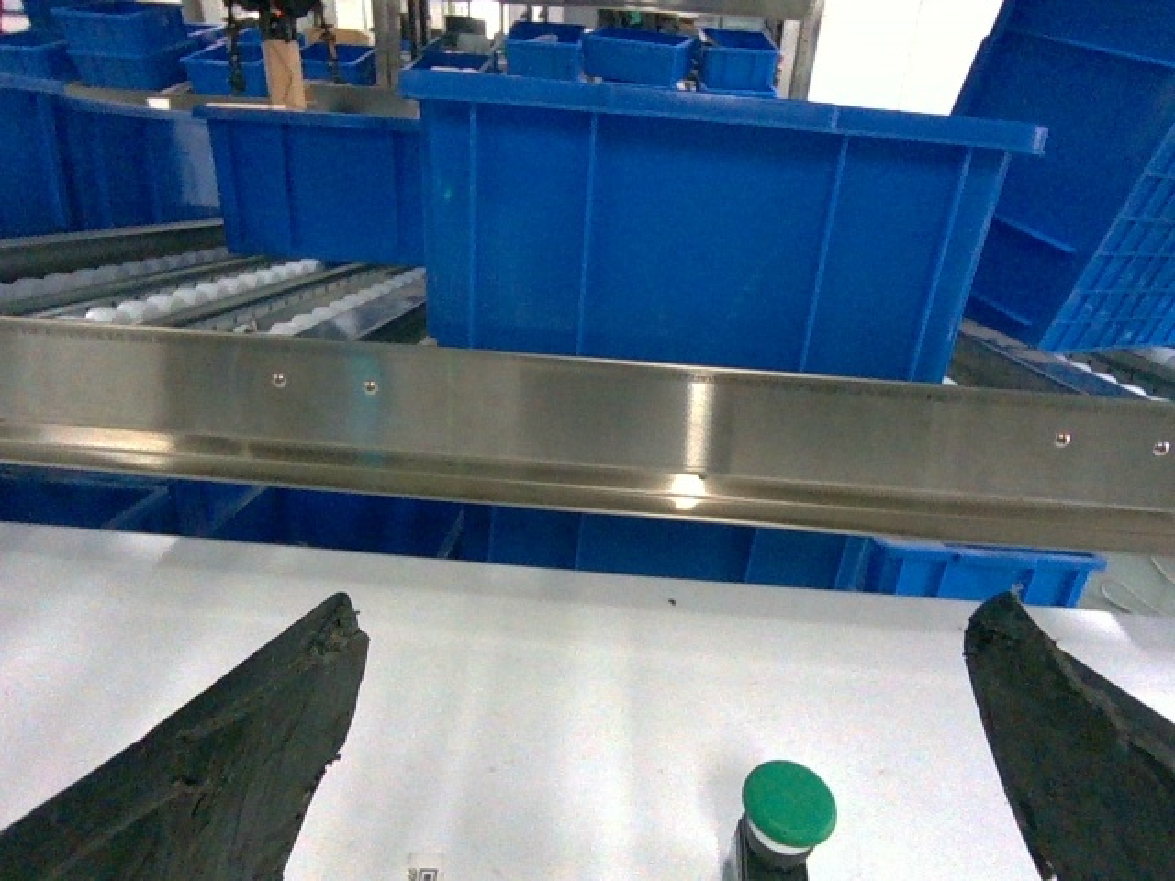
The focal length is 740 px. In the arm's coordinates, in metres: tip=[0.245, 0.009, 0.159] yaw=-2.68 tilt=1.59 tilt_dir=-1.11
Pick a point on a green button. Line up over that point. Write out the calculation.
Green button: at (788, 808)
Where the gripper would land: below the image
Gap right in the image ≈ 0.070 m
Gap up in the image ≈ 0.111 m
Image right, in the arm's axes = (cos(yaw), sin(yaw)) = (cos(-2.68), sin(-2.68)) = (-0.895, -0.445)
Image up, in the arm's axes = (-sin(yaw), cos(yaw)) = (0.445, -0.895)
Move = gap right * image right + gap up * image up = 0.070 * (-0.895, -0.445) + 0.111 * (0.445, -0.895) = (-0.013, -0.130) m
New position = tip + move = (0.245, 0.009) + (-0.013, -0.130) = (0.232, -0.121) m
Length of the move = sqrt((-0.013)^2 + (-0.130)^2) = 0.131 m
Lined up before moving (within 0.02 m)? 0.131 >= 0.02, so no
